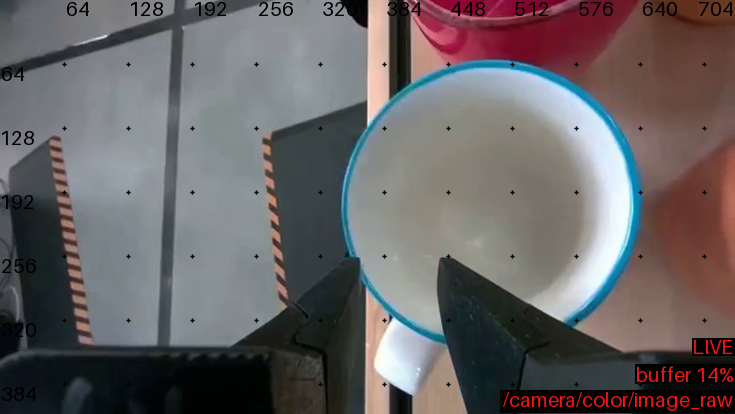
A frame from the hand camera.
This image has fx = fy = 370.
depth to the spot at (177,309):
147.0 centimeters
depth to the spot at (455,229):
12.4 centimeters
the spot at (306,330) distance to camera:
6.4 centimeters
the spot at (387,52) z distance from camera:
26.4 centimeters
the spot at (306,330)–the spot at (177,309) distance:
163.9 centimeters
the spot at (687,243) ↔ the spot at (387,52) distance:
20.7 centimeters
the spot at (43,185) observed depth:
189.9 centimeters
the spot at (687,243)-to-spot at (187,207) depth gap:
131.9 centimeters
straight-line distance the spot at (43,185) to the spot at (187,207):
104.7 centimeters
